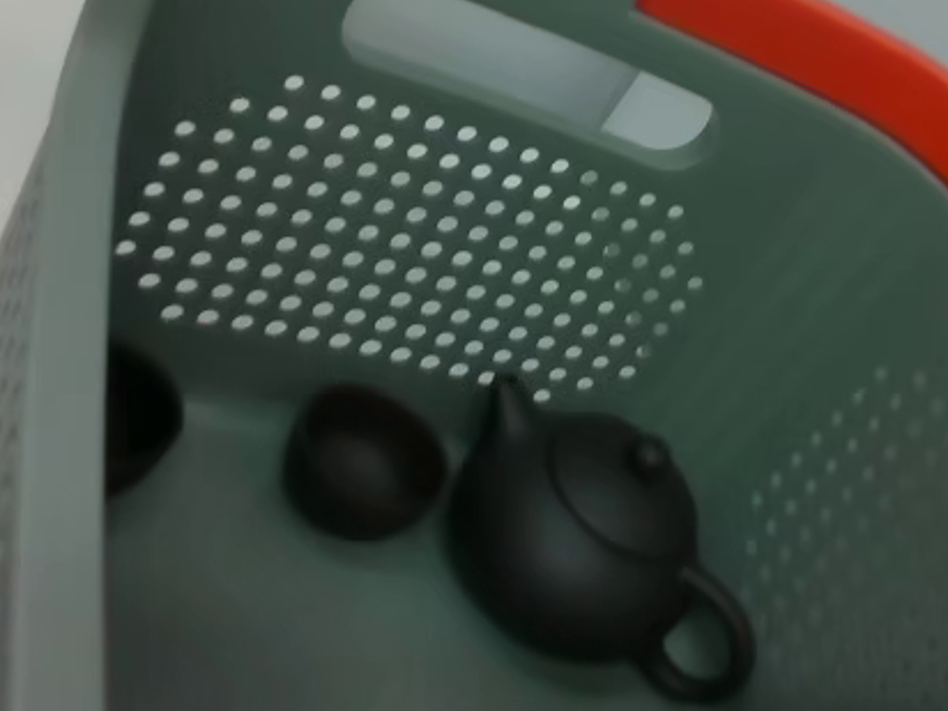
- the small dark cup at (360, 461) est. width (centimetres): 4.7
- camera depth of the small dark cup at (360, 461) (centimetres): 41.3
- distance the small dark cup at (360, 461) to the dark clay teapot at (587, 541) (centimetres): 7.2
